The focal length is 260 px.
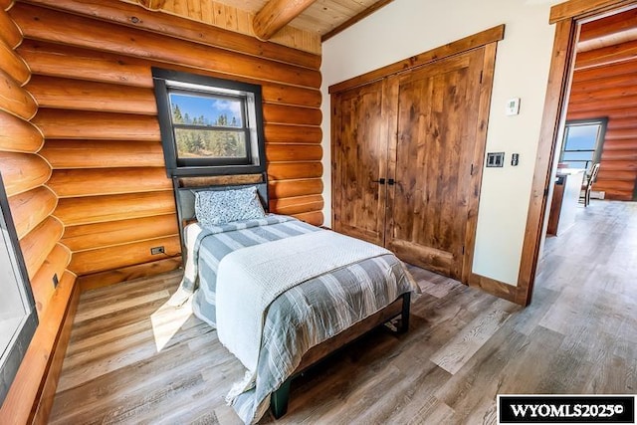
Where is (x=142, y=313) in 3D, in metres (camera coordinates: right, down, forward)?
(-1.40, 0.80, 2.09)

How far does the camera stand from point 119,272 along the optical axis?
8.41 feet

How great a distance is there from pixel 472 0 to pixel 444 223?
1.88 metres

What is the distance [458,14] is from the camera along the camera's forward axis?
2.21 metres

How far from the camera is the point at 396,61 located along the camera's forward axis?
273 centimetres

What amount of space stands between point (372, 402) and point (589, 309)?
2.01m

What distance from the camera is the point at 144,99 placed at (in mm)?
2447

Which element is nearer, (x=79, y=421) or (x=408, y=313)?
(x=79, y=421)

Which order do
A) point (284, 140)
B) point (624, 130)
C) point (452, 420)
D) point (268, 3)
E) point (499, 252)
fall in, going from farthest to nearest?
point (624, 130), point (284, 140), point (268, 3), point (499, 252), point (452, 420)

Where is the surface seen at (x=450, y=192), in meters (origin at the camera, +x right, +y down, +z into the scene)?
(1.26, -0.19, 2.49)

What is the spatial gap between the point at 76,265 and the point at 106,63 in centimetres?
181

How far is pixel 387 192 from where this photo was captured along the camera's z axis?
10.1 feet

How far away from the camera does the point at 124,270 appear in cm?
259

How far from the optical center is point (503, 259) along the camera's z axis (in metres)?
2.22

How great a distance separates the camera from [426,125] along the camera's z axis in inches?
101

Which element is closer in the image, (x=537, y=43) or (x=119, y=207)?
(x=537, y=43)

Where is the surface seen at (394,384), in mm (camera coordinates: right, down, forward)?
(413, 935, 1418)

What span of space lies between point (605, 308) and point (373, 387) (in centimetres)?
208

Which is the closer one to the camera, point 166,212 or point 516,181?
point 516,181

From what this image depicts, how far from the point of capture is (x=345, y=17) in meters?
3.12

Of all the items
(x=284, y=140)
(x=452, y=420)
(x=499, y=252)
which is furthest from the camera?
(x=284, y=140)

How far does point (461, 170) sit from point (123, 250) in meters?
3.32

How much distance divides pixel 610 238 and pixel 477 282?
112 inches
